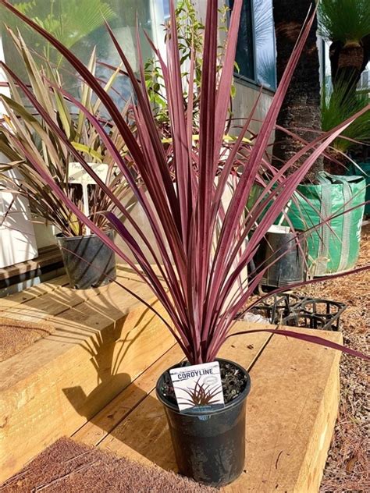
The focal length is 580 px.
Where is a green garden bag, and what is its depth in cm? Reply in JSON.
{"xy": [339, 229], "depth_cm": 259.3}
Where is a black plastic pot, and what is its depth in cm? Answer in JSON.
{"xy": [208, 437], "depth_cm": 104.2}
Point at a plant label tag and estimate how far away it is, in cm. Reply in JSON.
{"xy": [197, 386], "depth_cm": 103.2}
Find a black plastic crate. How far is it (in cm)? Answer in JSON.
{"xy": [301, 311], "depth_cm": 202.7}
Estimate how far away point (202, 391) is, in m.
1.04
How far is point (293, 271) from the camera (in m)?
2.48
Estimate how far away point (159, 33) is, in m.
2.30
